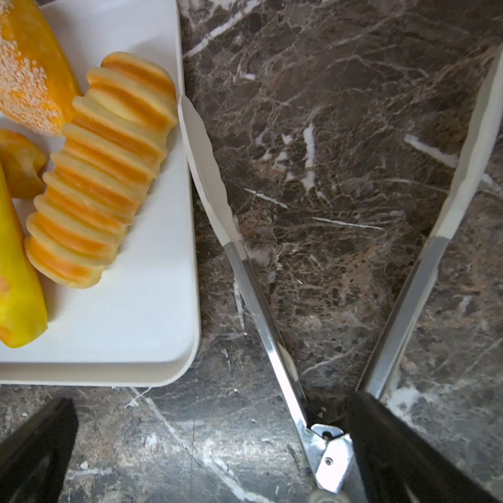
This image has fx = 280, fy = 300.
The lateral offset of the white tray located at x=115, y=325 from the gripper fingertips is 6.9 cm left.
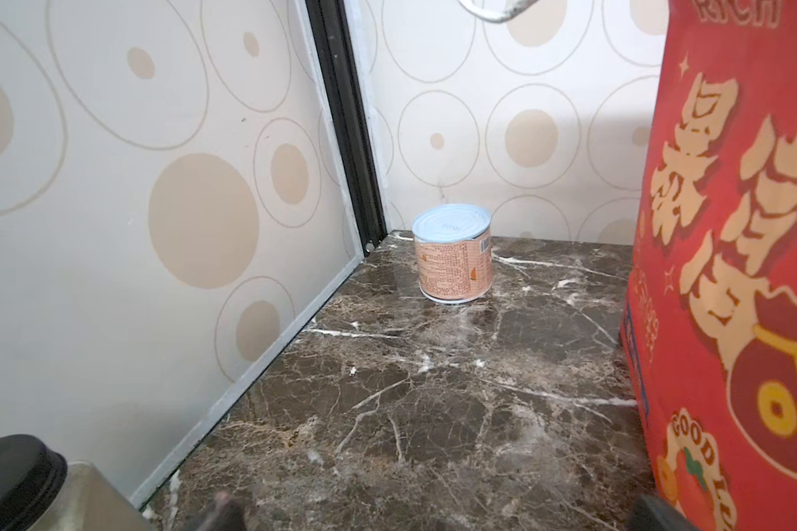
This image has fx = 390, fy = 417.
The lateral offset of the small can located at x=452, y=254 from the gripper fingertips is 1.6 cm right.
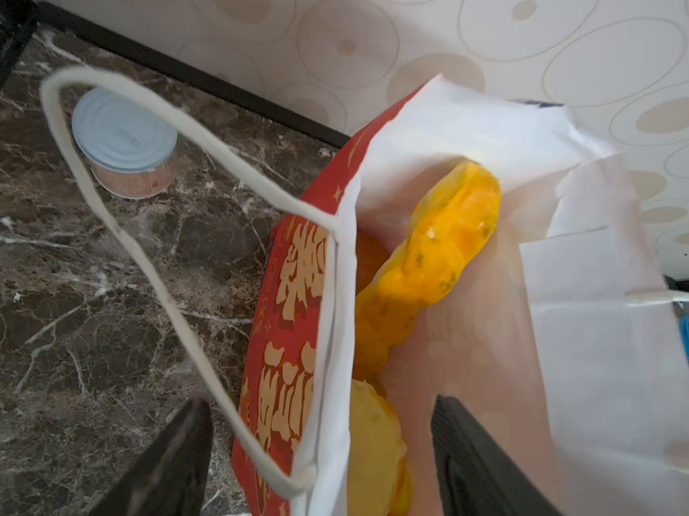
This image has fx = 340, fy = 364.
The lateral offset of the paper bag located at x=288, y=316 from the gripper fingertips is 1.9 cm left.
